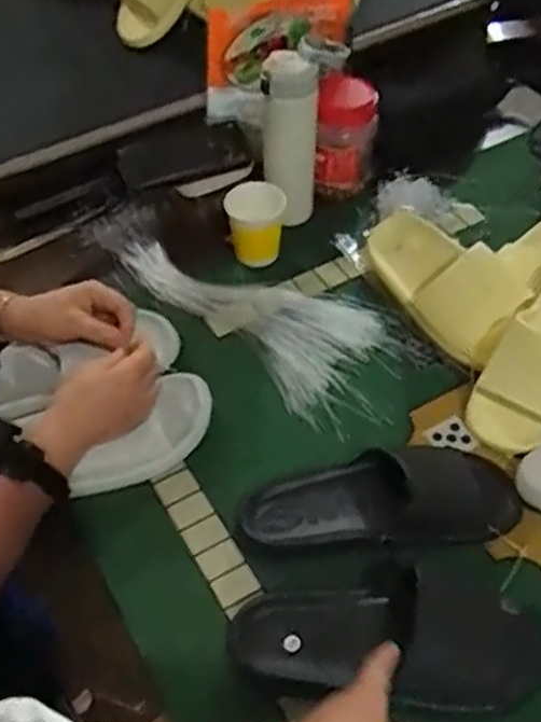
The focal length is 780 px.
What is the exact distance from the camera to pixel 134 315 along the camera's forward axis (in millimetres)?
826

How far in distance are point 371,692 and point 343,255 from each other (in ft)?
1.904

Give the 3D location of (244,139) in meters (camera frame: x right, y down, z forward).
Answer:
(-0.035, -0.294, 1.059)

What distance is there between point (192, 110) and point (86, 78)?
7.32 inches

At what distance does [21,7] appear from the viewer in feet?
3.830

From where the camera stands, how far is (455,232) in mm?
999

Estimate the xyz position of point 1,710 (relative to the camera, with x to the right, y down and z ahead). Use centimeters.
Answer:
(-13.4, 17.4, 38.3)

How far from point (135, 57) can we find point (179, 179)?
23.7 centimetres

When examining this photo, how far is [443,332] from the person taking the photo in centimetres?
85.6

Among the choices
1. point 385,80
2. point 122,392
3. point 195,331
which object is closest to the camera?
point 122,392

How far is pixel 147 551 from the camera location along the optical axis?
72.0 centimetres

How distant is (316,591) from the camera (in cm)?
67.7

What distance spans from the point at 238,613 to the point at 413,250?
0.463 metres

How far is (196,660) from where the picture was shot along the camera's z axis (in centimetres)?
68.4

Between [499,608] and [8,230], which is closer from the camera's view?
[499,608]

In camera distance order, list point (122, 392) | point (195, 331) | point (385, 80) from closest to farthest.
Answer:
1. point (122, 392)
2. point (195, 331)
3. point (385, 80)

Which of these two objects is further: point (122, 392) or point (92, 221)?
point (92, 221)

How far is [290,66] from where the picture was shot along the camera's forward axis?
0.858m

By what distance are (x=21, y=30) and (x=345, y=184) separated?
0.549 m

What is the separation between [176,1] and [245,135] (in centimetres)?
19.5

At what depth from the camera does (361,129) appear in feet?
3.175

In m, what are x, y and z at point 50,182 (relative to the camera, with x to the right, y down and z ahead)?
(-0.266, -0.215, 0.957)

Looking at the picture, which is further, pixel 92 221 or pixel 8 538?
pixel 92 221
